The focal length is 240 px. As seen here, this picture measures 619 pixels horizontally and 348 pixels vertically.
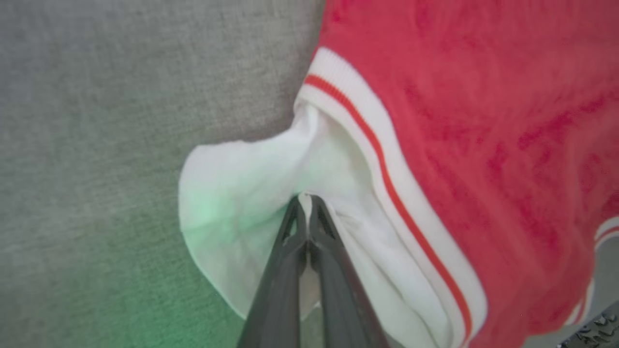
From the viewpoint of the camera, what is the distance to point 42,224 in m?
0.075

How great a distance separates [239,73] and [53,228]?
0.274 ft

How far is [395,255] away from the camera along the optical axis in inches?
3.94

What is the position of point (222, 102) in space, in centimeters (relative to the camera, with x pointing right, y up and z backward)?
(-3.1, 2.3, -8.7)

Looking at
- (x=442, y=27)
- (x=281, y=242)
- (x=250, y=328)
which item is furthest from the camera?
(x=442, y=27)

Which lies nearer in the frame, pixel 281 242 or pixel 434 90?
pixel 281 242

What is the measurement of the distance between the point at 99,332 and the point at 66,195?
4.8 centimetres

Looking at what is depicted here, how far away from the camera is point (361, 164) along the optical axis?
3.93 inches

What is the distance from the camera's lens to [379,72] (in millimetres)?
102

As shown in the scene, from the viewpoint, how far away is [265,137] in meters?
0.088

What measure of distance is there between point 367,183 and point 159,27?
4.03 inches

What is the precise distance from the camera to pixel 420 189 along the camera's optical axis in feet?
0.340

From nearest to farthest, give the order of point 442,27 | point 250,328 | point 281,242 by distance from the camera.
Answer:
point 250,328 < point 281,242 < point 442,27

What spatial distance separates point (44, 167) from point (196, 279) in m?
0.065

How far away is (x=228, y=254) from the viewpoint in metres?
0.085

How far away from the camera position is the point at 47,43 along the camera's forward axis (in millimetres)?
82

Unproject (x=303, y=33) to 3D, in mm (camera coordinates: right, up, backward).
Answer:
(-1, 53, -95)

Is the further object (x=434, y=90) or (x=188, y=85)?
(x=434, y=90)

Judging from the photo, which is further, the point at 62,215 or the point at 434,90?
the point at 434,90

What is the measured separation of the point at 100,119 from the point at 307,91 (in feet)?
0.245

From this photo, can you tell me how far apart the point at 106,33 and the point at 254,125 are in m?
0.065

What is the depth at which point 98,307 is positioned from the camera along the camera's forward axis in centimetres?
7.6

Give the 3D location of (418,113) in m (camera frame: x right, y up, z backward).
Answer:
(0.052, 0.023, -0.108)
